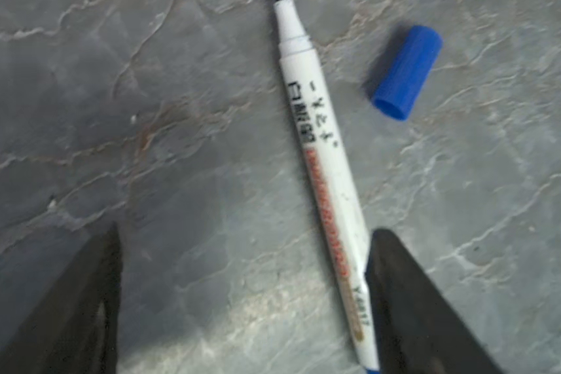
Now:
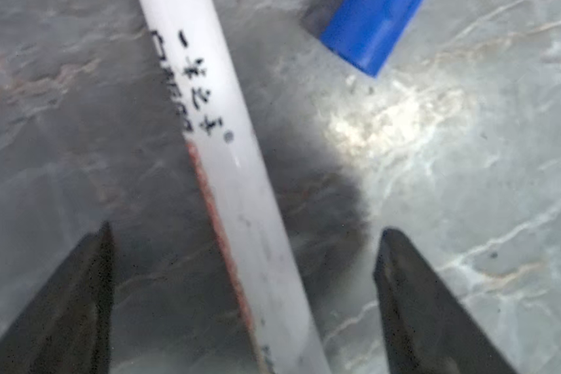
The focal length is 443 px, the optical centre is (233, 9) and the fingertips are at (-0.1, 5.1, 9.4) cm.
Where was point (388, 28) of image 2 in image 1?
[410, 91]
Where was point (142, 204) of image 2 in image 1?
[270, 199]
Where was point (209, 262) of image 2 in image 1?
[310, 242]
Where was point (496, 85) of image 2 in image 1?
[464, 136]
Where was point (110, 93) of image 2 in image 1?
[255, 125]
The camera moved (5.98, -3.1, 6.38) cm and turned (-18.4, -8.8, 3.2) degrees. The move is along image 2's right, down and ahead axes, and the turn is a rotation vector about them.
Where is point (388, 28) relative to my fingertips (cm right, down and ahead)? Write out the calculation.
Match in image 1: (410, 91)
Lens distortion: small
Without the rotation = (410, 91) rotated by (18.4, 8.8, -3.2) degrees = (495, -65)
Shift in x = 495 - 388 = 107 px
Pixels from centre = 495 - 233 = 262 px
Depth = (focal length * move right - pixels from centre * move ahead) / shift = (443 * 5.98 - 262 * 6.38) / 107 = (2649.14 - 1671.56) / 107 = 977.58 / 107 = 9.1 cm
Right of the camera = (x - centre x) * depth / focal length = (388 - 233) * 9.1 / 443 = 3.2 cm
Down from the camera = (y - centre y) * depth / focal length = (28 - 9) * 9.1 / 443 = 0.4 cm
From the fingertips = (right, down, depth) - fingertips = (3.2, 0.4, 9.1) - (-0.1, 5.1, 9.4) = (3.3, -4.7, -0.3) cm
Would the fingertips close on that exact spot? no
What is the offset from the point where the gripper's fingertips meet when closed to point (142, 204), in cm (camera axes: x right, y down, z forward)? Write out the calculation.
Match in image 1: (270, 199)
Lens distortion: small
Without the rotation = (270, 199) rotated by (18.4, 8.8, -3.2) degrees = (341, 45)
Shift in x = 341 - 142 = 199 px
Pixels from centre = 341 - 233 = 108 px
Depth = (focal length * move right - pixels from centre * move ahead) / shift = (443 * 5.98 - 108 * 6.38) / 199 = (2649.14 - 689.04) / 199 = 1960.1 / 199 = 9.8 cm
Right of the camera ≈ -2.0 cm
Down from the camera ≈ 4.1 cm
From the fingertips = (right, down, depth) - fingertips = (-2.0, 4.1, 9.8) - (-0.1, 5.1, 9.4) = (-1.9, -1.0, 0.4) cm
Would the fingertips close on that exact spot? maybe
